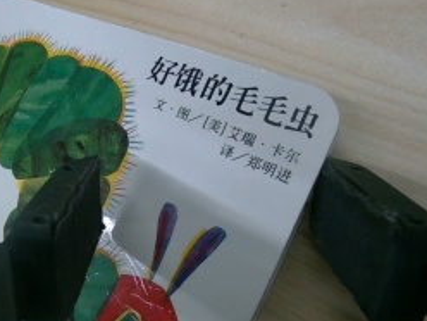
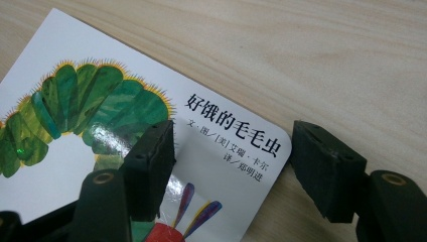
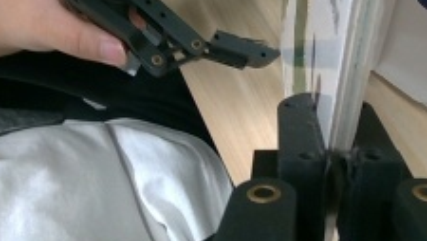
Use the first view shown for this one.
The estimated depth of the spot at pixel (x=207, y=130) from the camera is 10 cm.
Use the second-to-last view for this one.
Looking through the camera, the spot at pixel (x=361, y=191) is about 7 cm away.
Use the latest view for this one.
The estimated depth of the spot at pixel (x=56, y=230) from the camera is 29 cm.
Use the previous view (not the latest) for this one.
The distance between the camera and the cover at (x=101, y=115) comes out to 14 cm.
